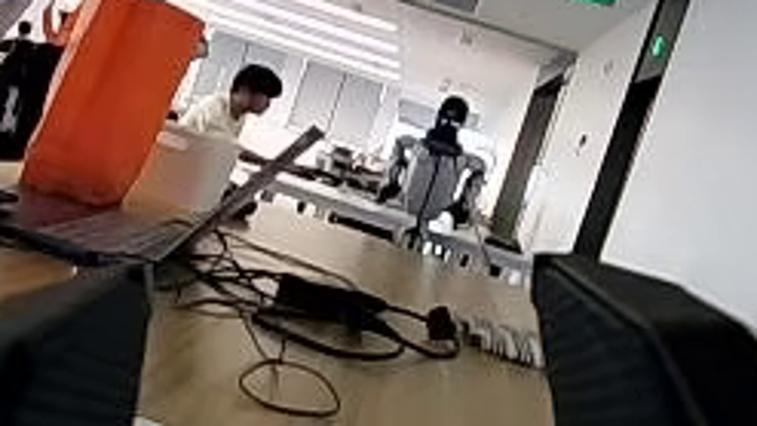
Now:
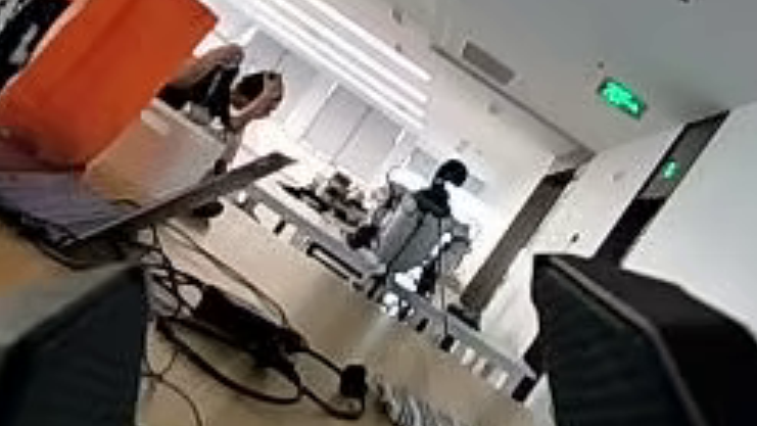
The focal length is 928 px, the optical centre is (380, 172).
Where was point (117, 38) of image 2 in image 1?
[118, 69]
